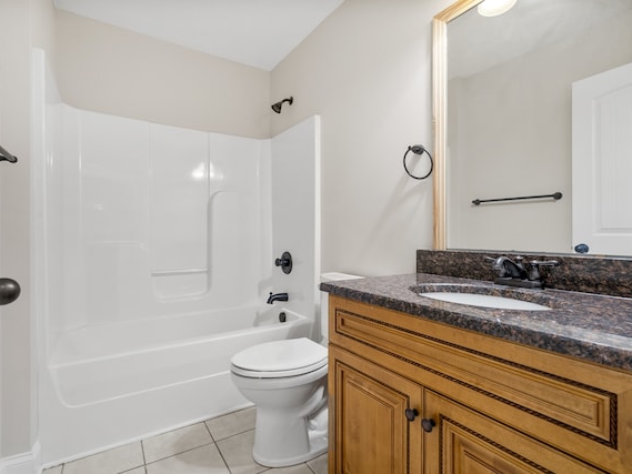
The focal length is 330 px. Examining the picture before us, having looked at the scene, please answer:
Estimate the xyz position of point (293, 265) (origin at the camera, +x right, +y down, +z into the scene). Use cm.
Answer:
(-17, 22, 251)

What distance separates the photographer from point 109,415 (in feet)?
5.34

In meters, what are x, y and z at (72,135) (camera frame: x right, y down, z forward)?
(-1.59, -0.66, 2.09)

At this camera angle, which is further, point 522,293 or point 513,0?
point 513,0

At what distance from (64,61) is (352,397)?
269cm

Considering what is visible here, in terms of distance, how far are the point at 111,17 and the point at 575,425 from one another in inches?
121

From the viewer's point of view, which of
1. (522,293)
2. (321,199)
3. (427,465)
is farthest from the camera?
(321,199)

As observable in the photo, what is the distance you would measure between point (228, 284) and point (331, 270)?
971mm

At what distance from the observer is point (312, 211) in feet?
7.50

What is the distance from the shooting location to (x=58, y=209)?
2023 millimetres

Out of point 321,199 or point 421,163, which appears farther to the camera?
point 321,199

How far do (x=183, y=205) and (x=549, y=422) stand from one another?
2.46 m

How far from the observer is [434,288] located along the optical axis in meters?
1.22

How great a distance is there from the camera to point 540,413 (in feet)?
2.11

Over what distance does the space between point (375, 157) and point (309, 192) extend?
2.07ft

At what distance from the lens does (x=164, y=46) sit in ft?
8.16

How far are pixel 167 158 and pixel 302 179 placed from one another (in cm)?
104

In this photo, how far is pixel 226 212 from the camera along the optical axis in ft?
8.79

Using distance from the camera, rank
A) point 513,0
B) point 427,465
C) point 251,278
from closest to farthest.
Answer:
point 427,465 < point 513,0 < point 251,278

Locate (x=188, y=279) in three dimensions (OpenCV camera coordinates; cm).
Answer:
(-100, 33, 253)

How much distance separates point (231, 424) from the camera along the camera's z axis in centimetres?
183

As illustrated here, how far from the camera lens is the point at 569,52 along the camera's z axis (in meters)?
1.15
